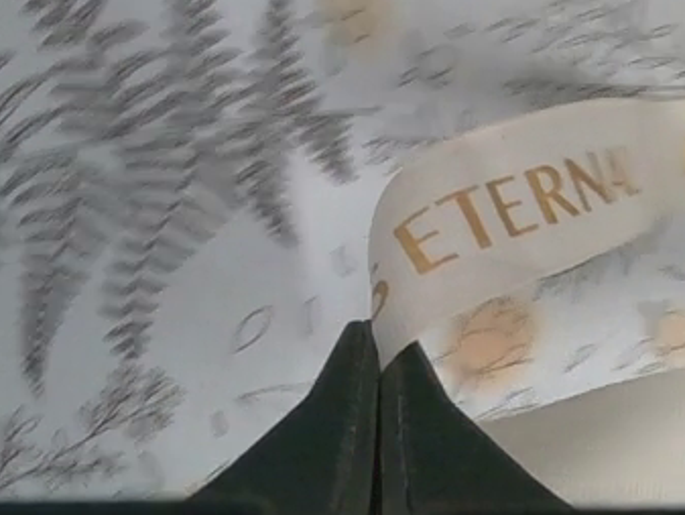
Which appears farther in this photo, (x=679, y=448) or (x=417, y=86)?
(x=679, y=448)

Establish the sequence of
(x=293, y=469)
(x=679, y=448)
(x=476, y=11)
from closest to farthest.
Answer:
(x=293, y=469) < (x=476, y=11) < (x=679, y=448)

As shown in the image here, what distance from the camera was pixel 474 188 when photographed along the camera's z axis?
0.636ft

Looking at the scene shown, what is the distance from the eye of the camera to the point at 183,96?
0.192 metres

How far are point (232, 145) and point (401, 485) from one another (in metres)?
0.124

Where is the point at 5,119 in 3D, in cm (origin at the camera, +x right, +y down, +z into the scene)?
(-7.2, -3.0, 19.2)

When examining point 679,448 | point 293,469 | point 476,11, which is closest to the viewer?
point 293,469

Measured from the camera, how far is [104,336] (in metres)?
0.202

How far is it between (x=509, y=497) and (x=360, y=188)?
125 millimetres

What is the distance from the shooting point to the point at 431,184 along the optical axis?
0.195 m

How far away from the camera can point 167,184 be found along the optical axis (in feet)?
0.642

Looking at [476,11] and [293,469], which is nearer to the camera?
[293,469]

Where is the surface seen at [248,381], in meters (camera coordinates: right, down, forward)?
(-0.021, 0.029, 0.206)

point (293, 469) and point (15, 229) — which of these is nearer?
point (293, 469)

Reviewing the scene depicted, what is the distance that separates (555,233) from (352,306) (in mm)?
50

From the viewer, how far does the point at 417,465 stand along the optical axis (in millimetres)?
87

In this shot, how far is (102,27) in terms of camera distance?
0.619 ft

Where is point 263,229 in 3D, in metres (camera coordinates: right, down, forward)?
(-0.017, -0.007, 0.198)

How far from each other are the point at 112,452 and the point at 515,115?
4.77 inches

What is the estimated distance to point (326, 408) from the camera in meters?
0.105

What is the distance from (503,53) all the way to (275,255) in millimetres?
68

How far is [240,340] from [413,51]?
7.6cm

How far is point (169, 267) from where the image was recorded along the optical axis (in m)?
0.200
